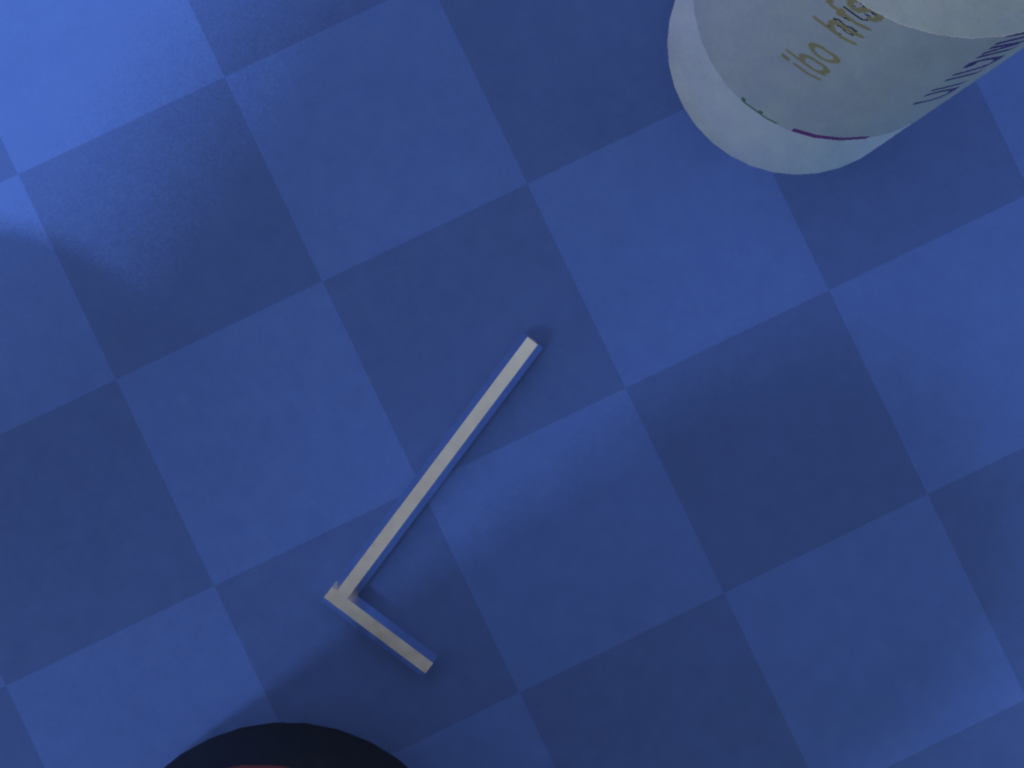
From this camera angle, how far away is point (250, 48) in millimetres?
314

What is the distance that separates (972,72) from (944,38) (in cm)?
2.7

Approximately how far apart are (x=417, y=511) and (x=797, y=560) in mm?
88

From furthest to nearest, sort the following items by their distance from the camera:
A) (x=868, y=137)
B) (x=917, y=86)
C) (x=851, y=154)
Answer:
(x=851, y=154), (x=868, y=137), (x=917, y=86)

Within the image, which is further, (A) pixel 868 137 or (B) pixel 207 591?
(B) pixel 207 591

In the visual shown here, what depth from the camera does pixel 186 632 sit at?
0.311 meters

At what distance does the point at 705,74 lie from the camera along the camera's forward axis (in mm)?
284

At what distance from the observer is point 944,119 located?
1.037ft

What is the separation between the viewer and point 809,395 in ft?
1.030

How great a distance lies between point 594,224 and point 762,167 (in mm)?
41

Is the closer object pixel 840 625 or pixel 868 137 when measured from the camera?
pixel 868 137

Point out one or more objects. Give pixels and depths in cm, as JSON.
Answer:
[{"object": "hex key", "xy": [413, 506], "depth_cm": 30.7}]

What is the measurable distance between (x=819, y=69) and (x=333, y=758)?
0.542 feet

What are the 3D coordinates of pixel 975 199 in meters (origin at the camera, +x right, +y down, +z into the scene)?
(0.107, -0.043, 0.316)

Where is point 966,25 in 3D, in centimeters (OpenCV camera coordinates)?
(6.5, -5.1, 19.5)

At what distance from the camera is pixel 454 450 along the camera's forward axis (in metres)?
0.307

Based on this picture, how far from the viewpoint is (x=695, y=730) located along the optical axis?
31.2 centimetres

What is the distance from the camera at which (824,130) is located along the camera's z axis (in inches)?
10.54
